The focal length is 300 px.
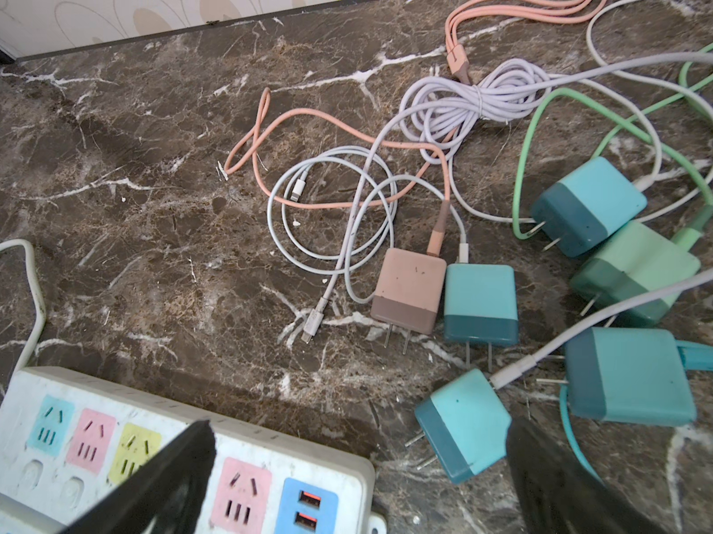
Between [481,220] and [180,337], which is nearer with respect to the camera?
[481,220]

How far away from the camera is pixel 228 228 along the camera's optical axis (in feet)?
0.901

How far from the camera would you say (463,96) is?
22.0 cm

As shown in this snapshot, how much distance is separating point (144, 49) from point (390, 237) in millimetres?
422

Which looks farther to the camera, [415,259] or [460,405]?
[415,259]

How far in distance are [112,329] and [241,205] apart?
158 mm

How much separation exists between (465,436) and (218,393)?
180 millimetres

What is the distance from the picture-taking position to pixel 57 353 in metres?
0.283

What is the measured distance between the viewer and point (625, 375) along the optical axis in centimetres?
14.4

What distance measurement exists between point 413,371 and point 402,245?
86mm

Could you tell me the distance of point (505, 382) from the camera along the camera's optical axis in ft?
0.545

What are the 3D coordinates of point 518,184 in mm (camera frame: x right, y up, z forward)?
(97, 47, 178)

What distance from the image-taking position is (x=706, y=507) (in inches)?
5.89

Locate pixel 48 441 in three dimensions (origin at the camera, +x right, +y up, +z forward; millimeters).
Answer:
(-225, -120, 223)

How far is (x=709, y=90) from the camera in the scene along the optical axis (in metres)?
0.205

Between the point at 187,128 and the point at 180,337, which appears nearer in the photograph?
the point at 180,337

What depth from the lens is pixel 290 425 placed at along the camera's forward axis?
0.213 m

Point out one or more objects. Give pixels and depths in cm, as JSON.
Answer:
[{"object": "pink plug", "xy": [410, 297], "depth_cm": 18.8}, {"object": "teal plug", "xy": [463, 425], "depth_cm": 16.2}, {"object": "long white power strip", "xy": [202, 495], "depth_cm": 8.9}]
